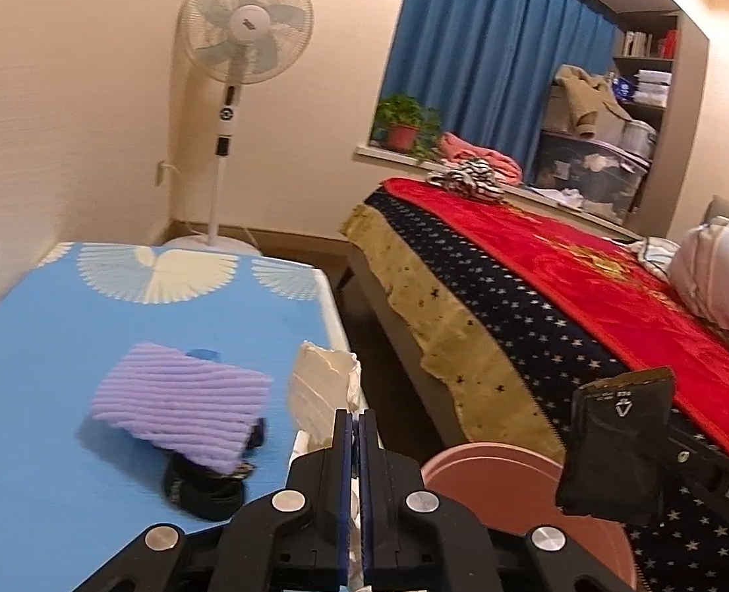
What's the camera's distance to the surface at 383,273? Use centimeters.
approximately 104.2 cm

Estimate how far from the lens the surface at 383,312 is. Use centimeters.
approximately 102.1 cm

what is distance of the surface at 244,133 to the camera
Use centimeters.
approximately 146.8 cm

